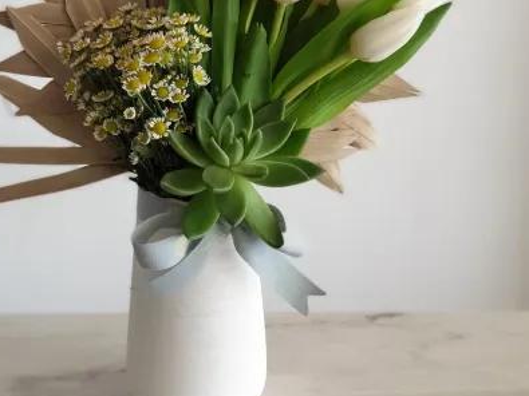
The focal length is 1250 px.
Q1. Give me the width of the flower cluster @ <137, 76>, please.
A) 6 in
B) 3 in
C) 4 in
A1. C)

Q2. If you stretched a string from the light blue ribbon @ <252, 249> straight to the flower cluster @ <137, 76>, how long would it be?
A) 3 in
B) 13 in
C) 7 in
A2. C)

